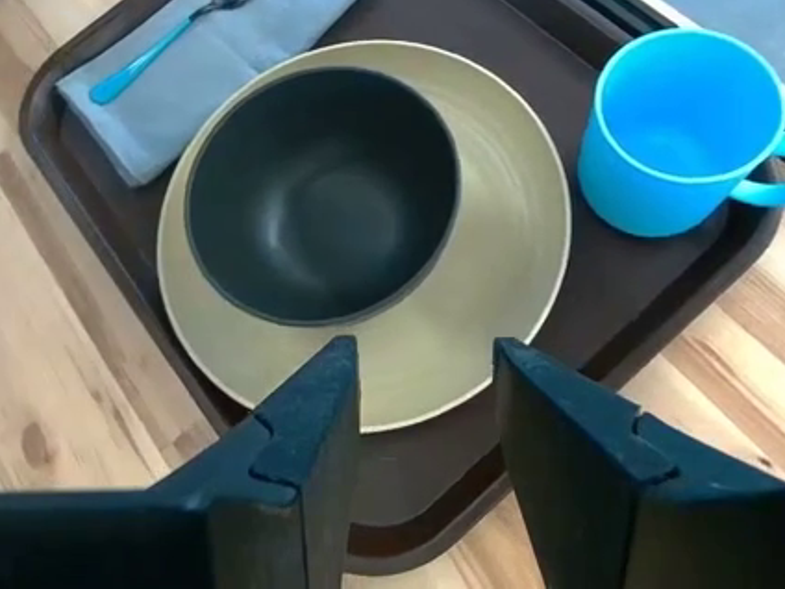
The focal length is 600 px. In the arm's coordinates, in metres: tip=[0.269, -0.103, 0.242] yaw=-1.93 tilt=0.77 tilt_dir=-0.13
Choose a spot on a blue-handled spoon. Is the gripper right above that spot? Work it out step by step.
Blue-handled spoon: at (165, 43)
Going straight down, the gripper lands at: (496, 457)
Gap right in the picture ~ -0.227 m
Gap up in the picture ~ 0.304 m
Picture right, in the arm's axes = (cos(yaw), sin(yaw)) = (cos(-1.93), sin(-1.93)) = (-0.352, -0.936)
Picture up, in the arm's axes = (-sin(yaw), cos(yaw)) = (0.936, -0.352)
Move = gap right * picture right + gap up * picture up = -0.227 * (-0.352, -0.936) + 0.304 * (0.936, -0.352) = (0.364, 0.105) m
New position = tip + move = (0.269, -0.103) + (0.364, 0.105) = (0.633, 0.002) m
Distance to move = sqrt(0.364**2 + 0.105**2) = 0.379 m
Lined up (within 0.02 m)? 0.379 >= 0.02, so no
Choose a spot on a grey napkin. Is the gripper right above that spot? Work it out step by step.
Grey napkin: at (263, 15)
Going straight down, the gripper lands at: (496, 457)
Gap right in the picture ~ -0.150 m
Gap up in the picture ~ 0.320 m
Picture right, in the arm's axes = (cos(yaw), sin(yaw)) = (cos(-1.93), sin(-1.93)) = (-0.352, -0.936)
Picture up, in the arm's axes = (-sin(yaw), cos(yaw)) = (0.936, -0.352)
Move = gap right * picture right + gap up * picture up = -0.150 * (-0.352, -0.936) + 0.320 * (0.936, -0.352) = (0.352, 0.028) m
New position = tip + move = (0.269, -0.103) + (0.352, 0.028) = (0.621, -0.075) m
Distance to move = sqrt(0.352**2 + 0.028**2) = 0.353 m
Lined up (within 0.02 m)? 0.353 >= 0.02, so no
